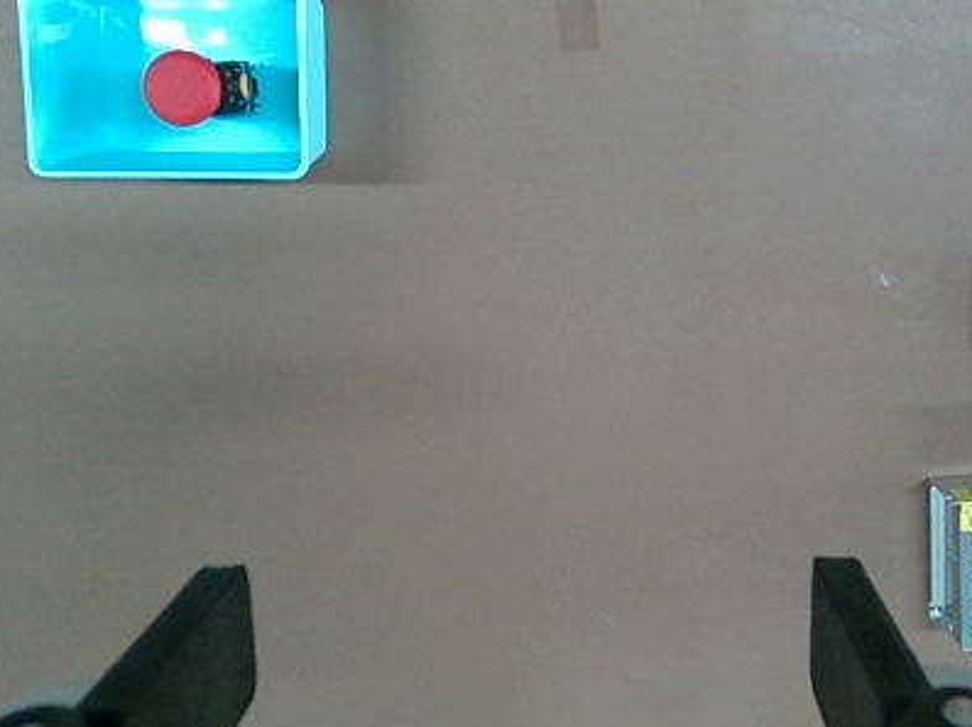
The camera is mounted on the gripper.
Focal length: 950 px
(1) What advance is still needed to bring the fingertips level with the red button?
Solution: Around 0.323 metres forward.
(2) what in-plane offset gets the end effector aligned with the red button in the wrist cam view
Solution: The offset is 0.201 metres left and 0.107 metres up.
